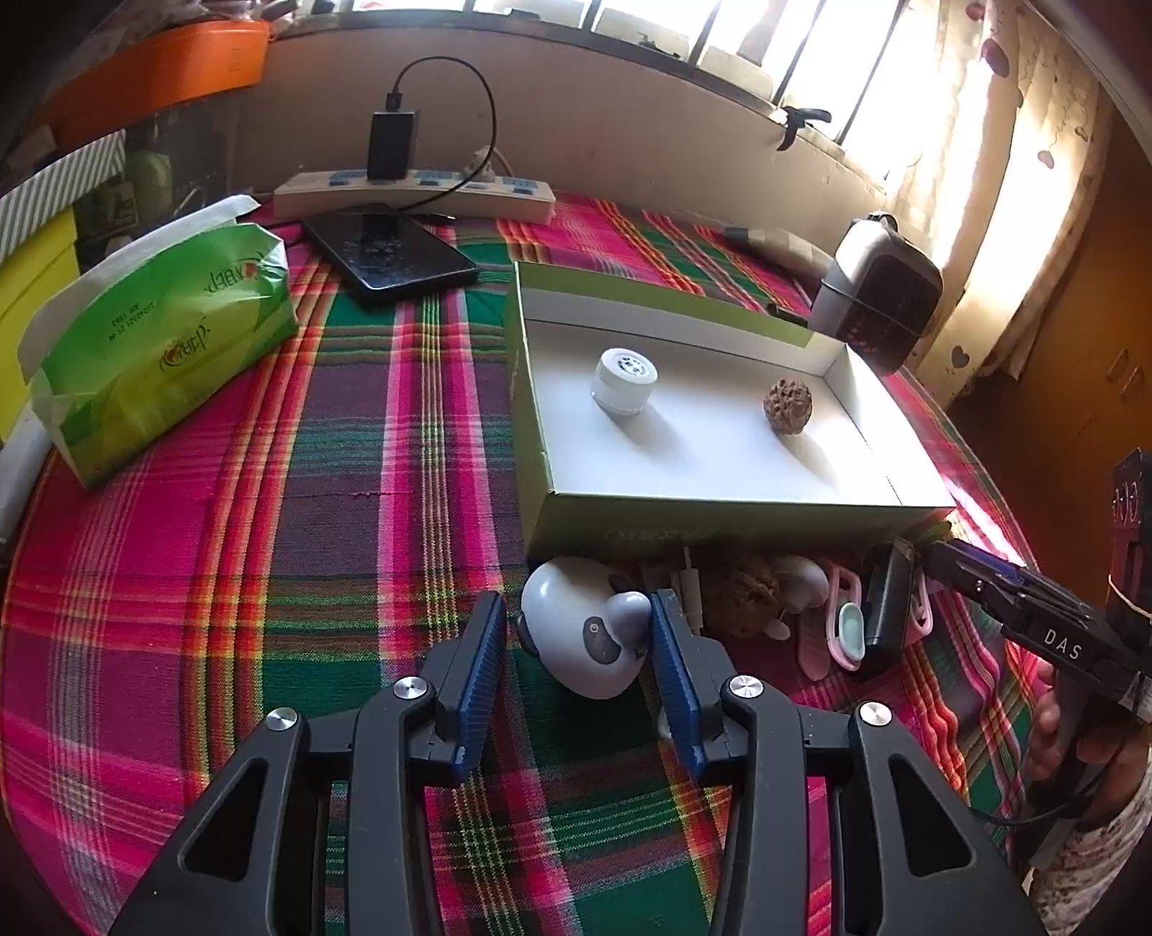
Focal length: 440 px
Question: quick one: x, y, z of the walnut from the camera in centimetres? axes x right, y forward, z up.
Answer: [11.2, 21.3, 4.4]

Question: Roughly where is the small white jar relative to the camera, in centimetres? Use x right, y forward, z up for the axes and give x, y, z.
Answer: [2.0, 18.4, 4.6]

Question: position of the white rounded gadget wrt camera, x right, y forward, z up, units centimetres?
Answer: [0.1, 10.8, -3.5]

